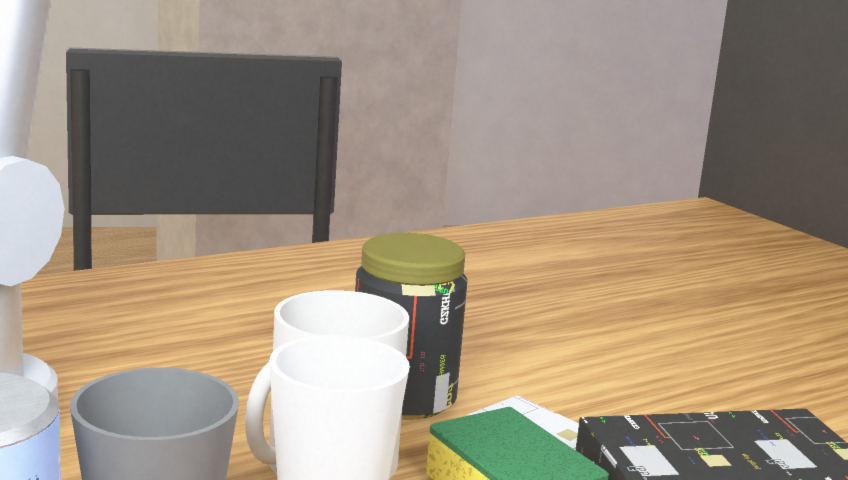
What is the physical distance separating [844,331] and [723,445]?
1.146 ft

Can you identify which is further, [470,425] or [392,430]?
[470,425]

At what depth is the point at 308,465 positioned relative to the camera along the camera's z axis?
57.5 centimetres

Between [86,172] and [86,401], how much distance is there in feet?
4.252

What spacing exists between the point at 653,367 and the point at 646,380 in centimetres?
2.7

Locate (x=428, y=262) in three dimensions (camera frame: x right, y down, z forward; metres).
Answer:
(0.003, 0.014, 0.743)

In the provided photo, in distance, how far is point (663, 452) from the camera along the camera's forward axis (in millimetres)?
683

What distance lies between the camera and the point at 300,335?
0.654 m

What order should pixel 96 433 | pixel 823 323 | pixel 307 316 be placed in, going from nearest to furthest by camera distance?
pixel 96 433, pixel 307 316, pixel 823 323

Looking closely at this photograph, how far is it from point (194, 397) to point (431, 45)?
2.560 meters

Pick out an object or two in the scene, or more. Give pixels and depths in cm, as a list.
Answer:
- jar (430, 307): 74.5 cm

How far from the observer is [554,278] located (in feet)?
3.508

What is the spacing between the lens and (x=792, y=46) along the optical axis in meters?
1.265

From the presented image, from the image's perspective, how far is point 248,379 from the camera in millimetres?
815

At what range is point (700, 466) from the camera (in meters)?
0.670

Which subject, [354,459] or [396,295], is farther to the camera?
[396,295]

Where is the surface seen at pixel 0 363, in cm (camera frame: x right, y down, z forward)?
(-24.7, 7.2, 68.5)

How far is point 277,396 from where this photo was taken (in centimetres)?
57.6
